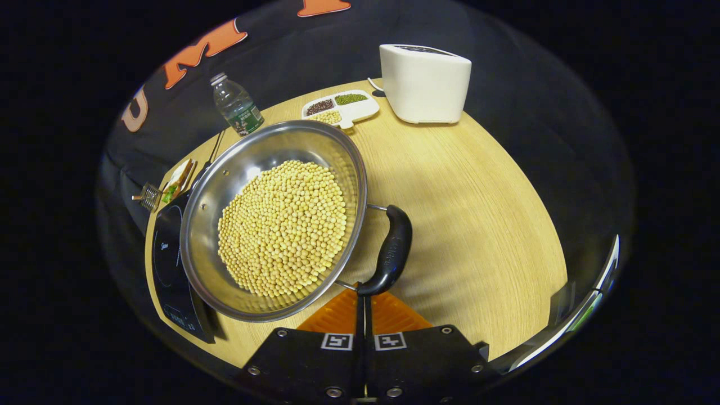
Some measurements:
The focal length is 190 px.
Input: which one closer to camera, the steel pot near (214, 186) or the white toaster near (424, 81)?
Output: The white toaster
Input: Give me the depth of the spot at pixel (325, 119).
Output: 29.5 centimetres
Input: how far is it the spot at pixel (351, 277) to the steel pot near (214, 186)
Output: 25.8 centimetres
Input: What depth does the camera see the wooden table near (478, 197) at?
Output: 19.4 centimetres
